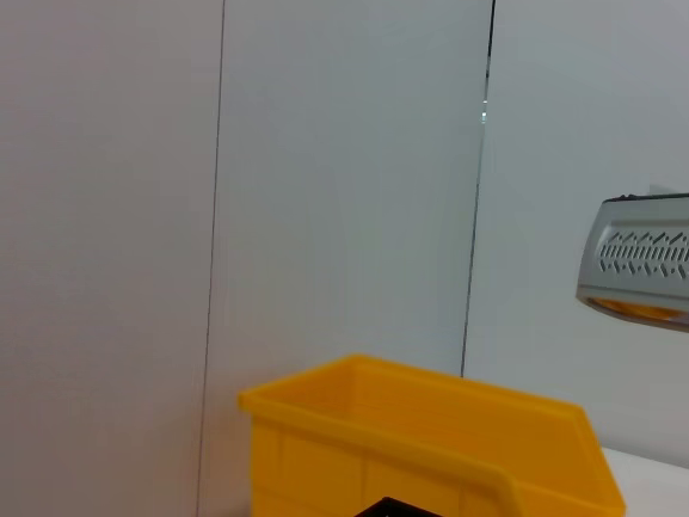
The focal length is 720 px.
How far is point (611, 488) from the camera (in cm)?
47.4
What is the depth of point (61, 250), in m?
0.406
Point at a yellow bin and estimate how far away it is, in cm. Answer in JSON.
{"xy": [354, 432], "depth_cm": 41.8}
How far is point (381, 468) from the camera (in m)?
0.414
